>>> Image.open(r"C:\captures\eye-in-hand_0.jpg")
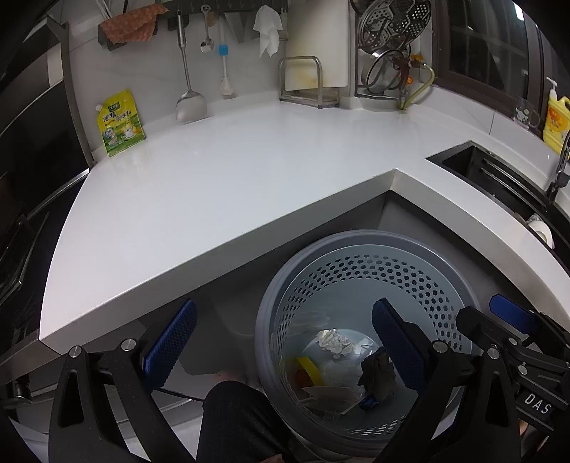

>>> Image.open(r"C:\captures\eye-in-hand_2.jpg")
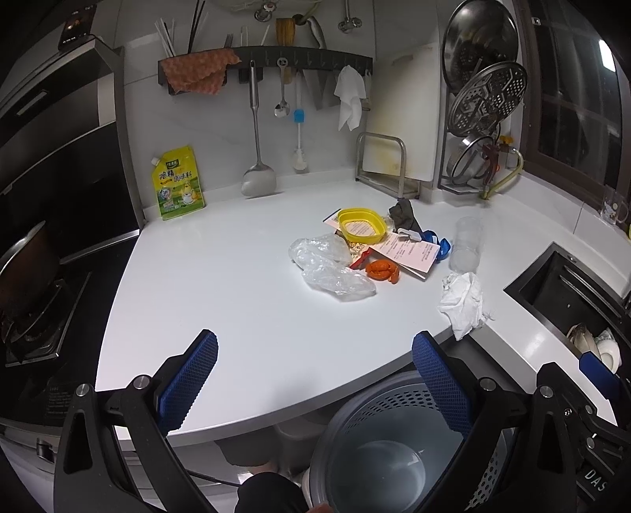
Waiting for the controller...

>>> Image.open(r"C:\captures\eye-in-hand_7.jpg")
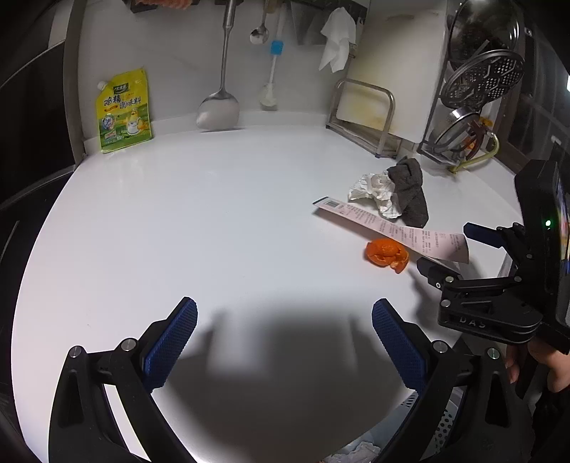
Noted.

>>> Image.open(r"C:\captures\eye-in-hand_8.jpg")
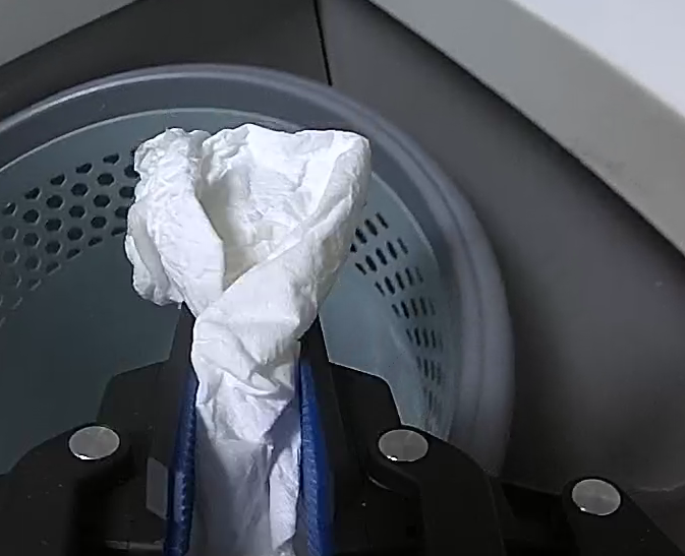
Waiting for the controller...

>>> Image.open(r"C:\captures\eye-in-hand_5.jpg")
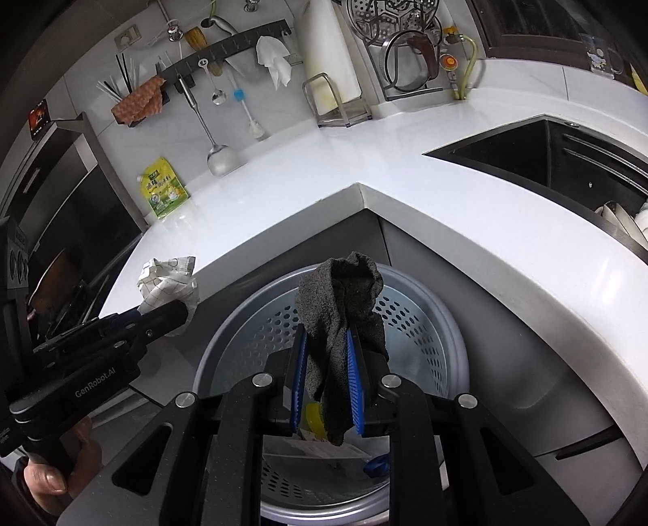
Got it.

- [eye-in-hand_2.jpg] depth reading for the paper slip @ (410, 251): 34.0 cm
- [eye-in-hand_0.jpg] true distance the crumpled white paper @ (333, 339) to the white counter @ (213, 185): 35.1 cm
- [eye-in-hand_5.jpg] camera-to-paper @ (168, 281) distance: 14.8 cm
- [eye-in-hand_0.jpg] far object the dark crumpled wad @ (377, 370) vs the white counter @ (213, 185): The dark crumpled wad
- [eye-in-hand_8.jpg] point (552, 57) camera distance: 15.1 cm
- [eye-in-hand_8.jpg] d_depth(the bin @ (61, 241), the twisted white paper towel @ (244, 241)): 19.1 cm
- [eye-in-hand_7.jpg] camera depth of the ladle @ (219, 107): 38.2 cm
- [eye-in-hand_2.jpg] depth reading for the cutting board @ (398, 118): 53.7 cm
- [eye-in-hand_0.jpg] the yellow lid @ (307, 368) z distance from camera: 32.6 cm
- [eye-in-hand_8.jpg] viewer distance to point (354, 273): 29.9 cm
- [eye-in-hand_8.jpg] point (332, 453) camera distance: 8.3 cm
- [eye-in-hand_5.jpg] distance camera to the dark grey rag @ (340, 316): 11.4 cm
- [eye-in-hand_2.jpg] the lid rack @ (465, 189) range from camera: 57.0 cm
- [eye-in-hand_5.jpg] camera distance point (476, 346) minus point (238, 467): 17.9 cm
